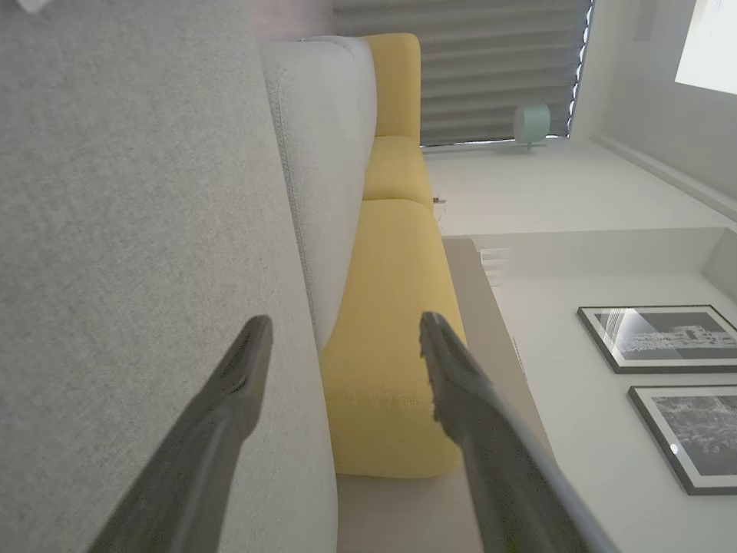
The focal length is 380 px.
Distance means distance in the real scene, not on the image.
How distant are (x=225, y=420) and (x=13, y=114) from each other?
118 mm

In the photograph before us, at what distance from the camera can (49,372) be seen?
0.116 metres

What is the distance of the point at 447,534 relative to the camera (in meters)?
0.809

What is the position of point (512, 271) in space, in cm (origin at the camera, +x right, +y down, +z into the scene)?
(79.8, -2.5, 214.6)

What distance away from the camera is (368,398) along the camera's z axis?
0.784m

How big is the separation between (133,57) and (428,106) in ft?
12.335

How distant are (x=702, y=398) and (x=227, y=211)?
180.4 centimetres

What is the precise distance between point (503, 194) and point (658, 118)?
137.9 cm

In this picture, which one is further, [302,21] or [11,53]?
[302,21]

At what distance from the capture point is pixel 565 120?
11.730ft

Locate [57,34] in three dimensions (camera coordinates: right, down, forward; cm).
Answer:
(-10.7, -8.4, 12.1)

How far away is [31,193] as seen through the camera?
11.2cm

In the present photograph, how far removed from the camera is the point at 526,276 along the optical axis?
2.165 metres

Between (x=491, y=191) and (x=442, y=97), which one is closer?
(x=491, y=191)

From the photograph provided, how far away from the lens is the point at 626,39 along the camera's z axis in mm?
3158

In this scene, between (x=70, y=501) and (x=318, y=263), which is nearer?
(x=70, y=501)

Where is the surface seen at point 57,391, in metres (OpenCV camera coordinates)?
(-0.108, 0.040, 0.119)

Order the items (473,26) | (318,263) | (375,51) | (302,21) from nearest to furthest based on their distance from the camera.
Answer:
(318,263)
(302,21)
(375,51)
(473,26)

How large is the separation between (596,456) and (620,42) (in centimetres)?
345.6

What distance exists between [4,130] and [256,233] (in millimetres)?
186

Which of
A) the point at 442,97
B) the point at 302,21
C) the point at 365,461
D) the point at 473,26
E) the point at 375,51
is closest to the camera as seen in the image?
the point at 365,461

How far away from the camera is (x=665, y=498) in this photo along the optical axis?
3.656ft

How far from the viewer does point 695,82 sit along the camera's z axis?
2.461 meters
